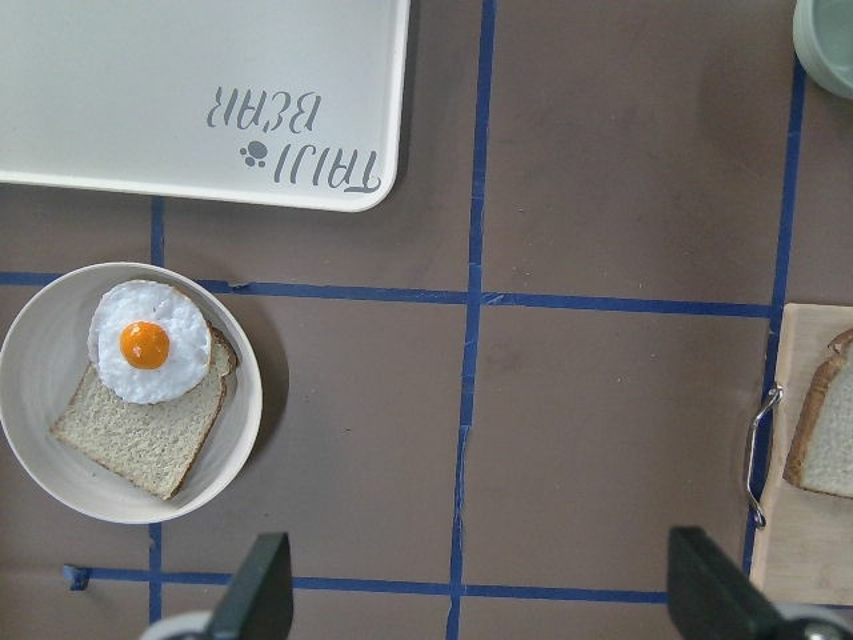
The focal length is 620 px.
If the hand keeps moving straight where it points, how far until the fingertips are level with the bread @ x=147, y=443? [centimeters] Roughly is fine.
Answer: 30 cm more.
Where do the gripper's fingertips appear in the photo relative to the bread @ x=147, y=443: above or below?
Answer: The gripper's fingertips appear below the bread @ x=147, y=443 in the photo.
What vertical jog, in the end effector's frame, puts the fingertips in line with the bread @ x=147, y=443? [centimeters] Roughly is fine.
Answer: It's 7 cm down in the gripper's frame.
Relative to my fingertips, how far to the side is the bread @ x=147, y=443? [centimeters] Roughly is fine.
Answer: 23 cm to the left.
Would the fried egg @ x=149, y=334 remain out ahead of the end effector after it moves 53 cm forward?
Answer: Nope.
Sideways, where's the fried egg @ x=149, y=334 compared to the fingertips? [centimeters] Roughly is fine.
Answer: Approximately 22 cm to the left.
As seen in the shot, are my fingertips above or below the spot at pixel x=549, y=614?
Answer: In the shot, the fingertips are above the spot at pixel x=549, y=614.
